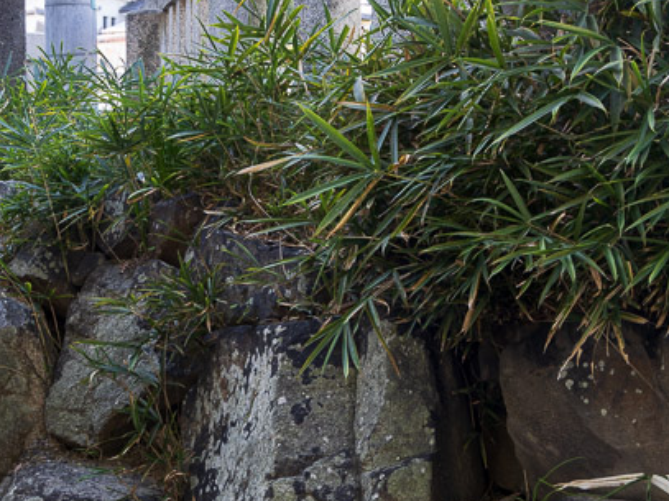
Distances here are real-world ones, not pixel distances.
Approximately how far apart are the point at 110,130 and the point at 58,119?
0.58 metres

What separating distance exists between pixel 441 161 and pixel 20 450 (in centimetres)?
181

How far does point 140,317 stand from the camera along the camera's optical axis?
12.5ft

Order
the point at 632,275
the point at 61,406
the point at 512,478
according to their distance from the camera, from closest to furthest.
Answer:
the point at 632,275 < the point at 512,478 < the point at 61,406

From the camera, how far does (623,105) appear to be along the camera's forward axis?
293 centimetres

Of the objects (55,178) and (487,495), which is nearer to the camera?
(487,495)

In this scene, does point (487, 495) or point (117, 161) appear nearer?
point (487, 495)

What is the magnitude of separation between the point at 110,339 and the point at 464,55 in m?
1.51

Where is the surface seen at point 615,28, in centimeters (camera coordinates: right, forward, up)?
(73, 336, 57)

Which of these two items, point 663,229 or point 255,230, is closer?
point 663,229

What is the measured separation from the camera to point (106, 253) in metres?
4.18

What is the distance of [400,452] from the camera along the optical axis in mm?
3186

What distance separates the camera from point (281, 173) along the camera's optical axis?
344 cm

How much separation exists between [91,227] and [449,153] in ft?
5.13

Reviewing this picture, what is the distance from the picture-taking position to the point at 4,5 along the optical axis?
7113mm

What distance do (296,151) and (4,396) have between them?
1.36m

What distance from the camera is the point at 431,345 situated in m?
3.27

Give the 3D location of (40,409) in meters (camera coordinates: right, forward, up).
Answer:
(-0.96, 4.03, -0.52)

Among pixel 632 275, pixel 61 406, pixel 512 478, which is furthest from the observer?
pixel 61 406

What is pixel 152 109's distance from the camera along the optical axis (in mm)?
3972

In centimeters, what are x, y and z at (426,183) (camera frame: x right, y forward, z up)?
(22, 302, 16)

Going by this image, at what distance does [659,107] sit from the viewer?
115 inches

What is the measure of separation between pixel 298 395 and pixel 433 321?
0.42 m
